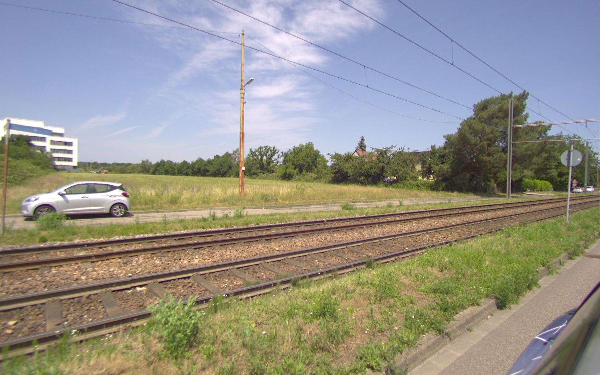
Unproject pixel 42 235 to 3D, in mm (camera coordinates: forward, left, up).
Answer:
(7955, 6509, -1276)

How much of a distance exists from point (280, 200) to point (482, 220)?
12.4 m

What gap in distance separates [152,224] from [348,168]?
186 feet

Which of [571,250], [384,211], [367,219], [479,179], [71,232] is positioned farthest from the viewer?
[479,179]

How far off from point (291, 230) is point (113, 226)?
5.49 meters

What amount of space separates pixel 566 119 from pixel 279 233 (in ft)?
111

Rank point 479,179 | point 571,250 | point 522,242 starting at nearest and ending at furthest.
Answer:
point 571,250, point 522,242, point 479,179

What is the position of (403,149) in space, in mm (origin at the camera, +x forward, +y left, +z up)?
(56172, -19455, 5950)

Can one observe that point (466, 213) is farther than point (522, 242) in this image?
Yes

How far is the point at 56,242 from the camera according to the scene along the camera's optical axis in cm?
784

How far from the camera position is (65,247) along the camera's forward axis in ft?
24.0

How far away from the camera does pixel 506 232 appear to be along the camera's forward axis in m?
8.77

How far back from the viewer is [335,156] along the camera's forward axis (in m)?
66.7

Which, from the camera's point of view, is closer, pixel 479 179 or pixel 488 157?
pixel 488 157

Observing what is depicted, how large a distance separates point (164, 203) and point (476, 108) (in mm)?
50562

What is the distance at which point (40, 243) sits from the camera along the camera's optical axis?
774cm

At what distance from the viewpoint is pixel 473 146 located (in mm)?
42141

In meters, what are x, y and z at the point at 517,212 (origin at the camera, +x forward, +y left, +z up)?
(18.97, -13.55, -1.67)

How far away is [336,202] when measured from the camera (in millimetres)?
24084

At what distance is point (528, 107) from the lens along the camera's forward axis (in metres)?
44.5

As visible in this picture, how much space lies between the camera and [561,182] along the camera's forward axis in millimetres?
78463

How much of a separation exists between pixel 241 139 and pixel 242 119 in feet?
4.46

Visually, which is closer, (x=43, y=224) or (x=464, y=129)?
(x=43, y=224)
